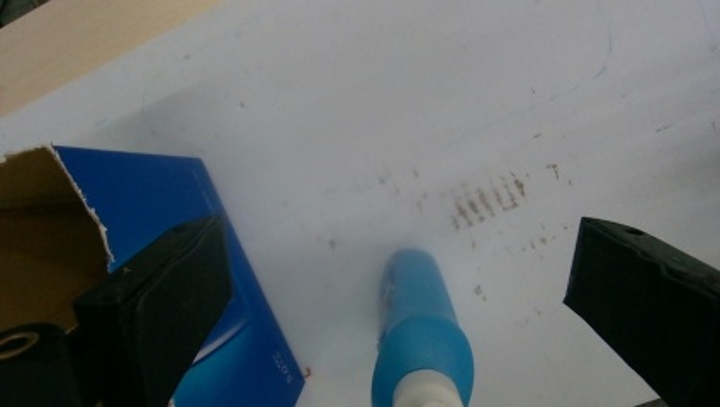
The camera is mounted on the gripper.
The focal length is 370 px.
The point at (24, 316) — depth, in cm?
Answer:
Around 24.3 centimeters.
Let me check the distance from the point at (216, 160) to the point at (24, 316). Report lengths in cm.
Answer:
Around 18.1 centimeters.
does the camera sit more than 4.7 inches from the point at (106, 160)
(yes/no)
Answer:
Yes.
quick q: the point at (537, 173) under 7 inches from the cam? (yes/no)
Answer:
No.
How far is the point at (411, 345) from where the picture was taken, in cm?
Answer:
Around 18.8 centimeters.
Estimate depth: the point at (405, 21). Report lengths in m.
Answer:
Around 0.327 meters.
